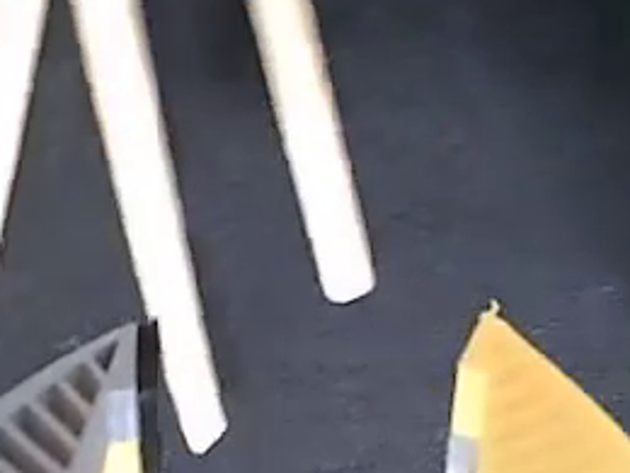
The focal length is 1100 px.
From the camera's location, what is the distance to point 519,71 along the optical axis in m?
0.169

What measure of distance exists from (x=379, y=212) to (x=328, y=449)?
47mm

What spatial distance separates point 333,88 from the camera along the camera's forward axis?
16.3 centimetres

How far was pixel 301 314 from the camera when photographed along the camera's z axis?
0.596 feet

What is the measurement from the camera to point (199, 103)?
15.9cm

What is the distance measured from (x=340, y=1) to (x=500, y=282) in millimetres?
58

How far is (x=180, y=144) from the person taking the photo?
162 millimetres

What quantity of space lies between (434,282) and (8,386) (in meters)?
0.072

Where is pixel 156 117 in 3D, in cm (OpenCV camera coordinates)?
(-2.3, -1.7, 15.9)

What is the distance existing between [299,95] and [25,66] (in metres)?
0.040

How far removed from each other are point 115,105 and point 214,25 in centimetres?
1.9

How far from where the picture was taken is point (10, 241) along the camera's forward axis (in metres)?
0.163

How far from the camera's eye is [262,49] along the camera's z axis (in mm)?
157

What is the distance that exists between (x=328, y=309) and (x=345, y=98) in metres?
0.037

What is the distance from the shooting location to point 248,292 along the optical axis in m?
0.177

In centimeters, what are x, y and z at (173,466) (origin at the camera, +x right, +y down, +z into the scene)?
(-2.5, 4.0, 19.1)

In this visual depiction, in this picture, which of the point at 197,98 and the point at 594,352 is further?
the point at 594,352

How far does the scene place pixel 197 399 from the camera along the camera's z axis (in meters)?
0.185

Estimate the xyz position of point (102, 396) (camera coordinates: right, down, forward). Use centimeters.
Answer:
(-2.2, 1.7, 11.6)
